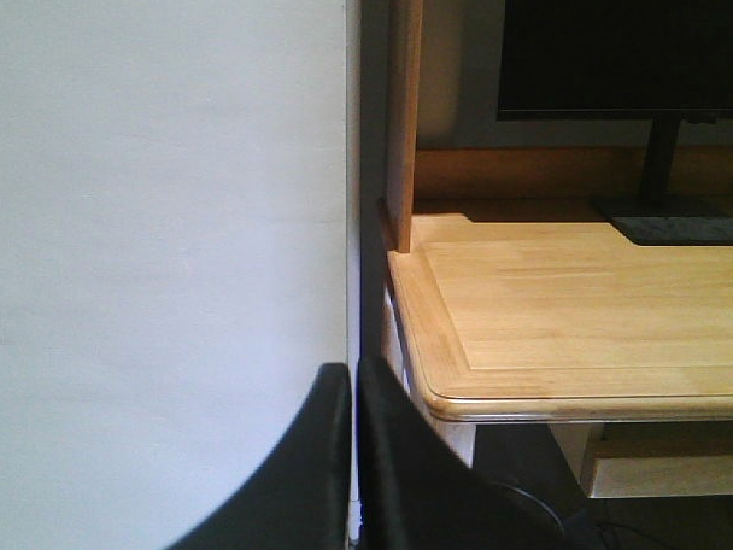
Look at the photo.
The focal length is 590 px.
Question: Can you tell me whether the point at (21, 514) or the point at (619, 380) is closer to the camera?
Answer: point at (619, 380)

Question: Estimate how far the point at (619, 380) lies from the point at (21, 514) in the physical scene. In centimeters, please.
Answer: 85.5

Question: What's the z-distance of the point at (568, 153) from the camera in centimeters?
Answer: 91.1

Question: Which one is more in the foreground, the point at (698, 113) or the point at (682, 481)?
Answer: point at (682, 481)

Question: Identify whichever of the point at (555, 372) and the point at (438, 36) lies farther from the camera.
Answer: point at (438, 36)

